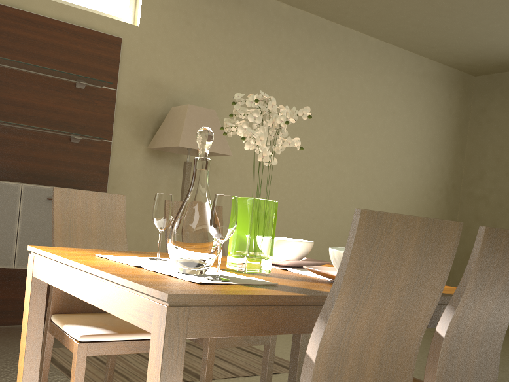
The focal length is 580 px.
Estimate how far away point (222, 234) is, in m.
1.554
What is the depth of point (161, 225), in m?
1.976
